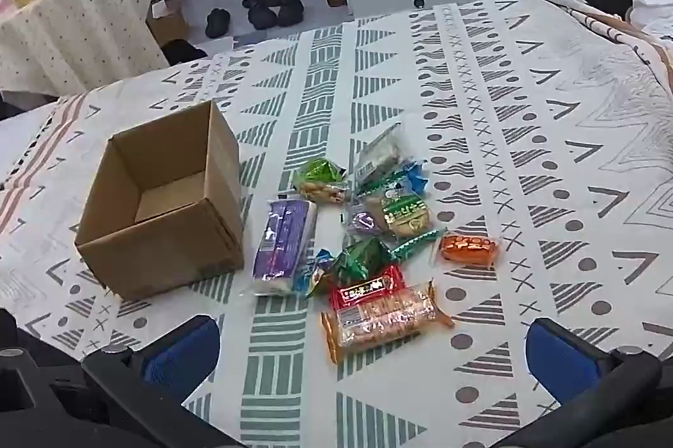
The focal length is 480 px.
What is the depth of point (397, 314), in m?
0.381
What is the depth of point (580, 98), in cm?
55.3
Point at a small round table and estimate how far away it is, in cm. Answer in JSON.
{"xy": [69, 20], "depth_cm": 93.3}
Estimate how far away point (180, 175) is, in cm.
59.0
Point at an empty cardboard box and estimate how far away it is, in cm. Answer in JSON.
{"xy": [178, 251], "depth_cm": 42.3}
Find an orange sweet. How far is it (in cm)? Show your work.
Position in the image: (469, 249)
Opposite edges: (438, 248), (497, 252)
Apparent size = sqrt((497 - 438)^2 + (252 - 248)^2) = 59 px
Physical size: about 5.3 cm
Distance = focal length * physical size / apparent size = 480 * 5.3 / 59 = 43.1 cm
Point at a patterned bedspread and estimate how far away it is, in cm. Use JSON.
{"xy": [519, 116], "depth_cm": 55.6}
